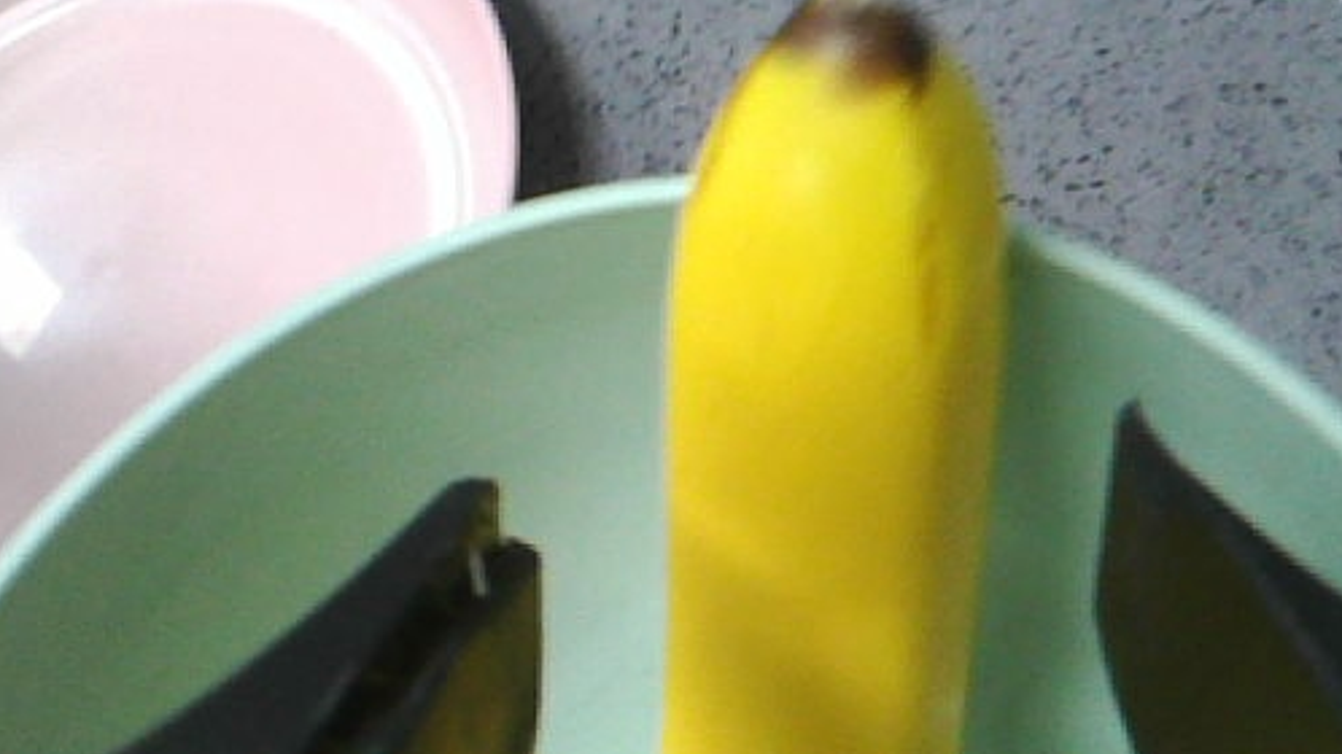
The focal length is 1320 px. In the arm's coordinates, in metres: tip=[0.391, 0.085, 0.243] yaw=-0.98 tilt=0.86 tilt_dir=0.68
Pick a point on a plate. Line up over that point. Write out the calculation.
Plate: pixel (176, 103)
Where the gripper would land: (856, 650)
Error right in the image ≈ -0.160 m
Error up in the image ≈ 0.144 m
Image right, in the arm's axes = (cos(yaw), sin(yaw)) = (cos(-0.98), sin(-0.98)) = (0.557, -0.830)
Image up, in the arm's axes = (-sin(yaw), cos(yaw)) = (0.830, 0.557)
Move = error right * image right + error up * image up = -0.160 * (0.557, -0.830) + 0.144 * (0.830, 0.557) = (0.030, 0.213) m
Goal = tip + move = (0.391, 0.085) + (0.030, 0.213) = (0.421, 0.298) m
Distance to move = sqrt(0.030^2 + 0.213^2) = 0.215 m
Already lined up (within 0.02 m)? 0.215 >= 0.02, so no
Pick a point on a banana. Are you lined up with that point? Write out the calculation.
Banana: pixel (834, 399)
Where the gripper would land: (856, 650)
Error right in the image ≈ 0.001 m
Error up in the image ≈ 0.021 m
Image right, in the arm's axes = (cos(yaw), sin(yaw)) = (cos(-0.98), sin(-0.98)) = (0.557, -0.830)
Image up, in the arm's axes = (-sin(yaw), cos(yaw)) = (0.830, 0.557)
Move = error right * image right + error up * image up = 0.001 * (0.557, -0.830) + 0.021 * (0.830, 0.557) = (0.018, 0.011) m
Goal = tip + move = (0.391, 0.085) + (0.018, 0.011) = (0.409, 0.096) m
Distance to move = sqrt(0.018^2 + 0.011^2) = 0.021 m
Lined up (within 0.02 m)? 0.021 >= 0.02, so no
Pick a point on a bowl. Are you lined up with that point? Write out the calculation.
Bowl: pixel (257, 480)
Where the gripper would land: (856, 650)
Error right in the image ≈ -0.083 m
Error up in the image ≈ 0.028 m
Image right, in the arm's axes = (cos(yaw), sin(yaw)) = (cos(-0.98), sin(-0.98)) = (0.557, -0.830)
Image up, in the arm's axes = (-sin(yaw), cos(yaw)) = (0.830, 0.557)
Move = error right * image right + error up * image up = -0.083 * (0.557, -0.830) + 0.028 * (0.830, 0.557) = (-0.023, 0.084) m
Goal = tip + move = (0.391, 0.085) + (-0.023, 0.084) = (0.368, 0.169) m
Distance to move = sqrt((-0.023)^2 + 0.084^2) = 0.087 m
Lined up (within 0.02 m)? 0.087 >= 0.02, so no
